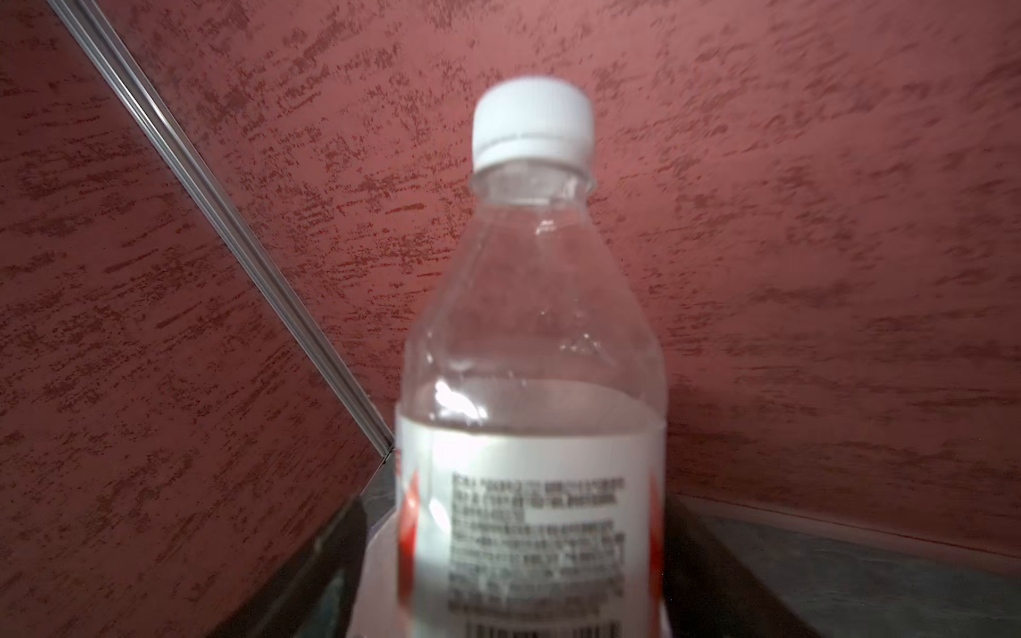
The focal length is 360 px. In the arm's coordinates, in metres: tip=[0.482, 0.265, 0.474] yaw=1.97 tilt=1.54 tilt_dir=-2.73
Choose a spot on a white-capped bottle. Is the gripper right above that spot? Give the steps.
White-capped bottle: at (484, 579)
Where the gripper would land: (500, 514)
Offset right in the image ~ 0.002 m
Offset up in the image ~ -0.021 m
Image right, in the arm's axes = (cos(yaw), sin(yaw)) = (cos(1.97), sin(1.97)) = (-0.389, 0.921)
Image up, in the arm's axes = (-sin(yaw), cos(yaw)) = (-0.921, -0.389)
Move = offset right * image right + offset up * image up = 0.002 * (-0.389, 0.921) + (-0.021) * (-0.921, -0.389) = (0.019, 0.010) m
New position = tip + move = (0.482, 0.265) + (0.019, 0.010) = (0.501, 0.275) m
Length of the move = sqrt(0.019**2 + 0.010**2) = 0.021 m
Lined up (within 0.02 m)? 0.021 >= 0.02, so no
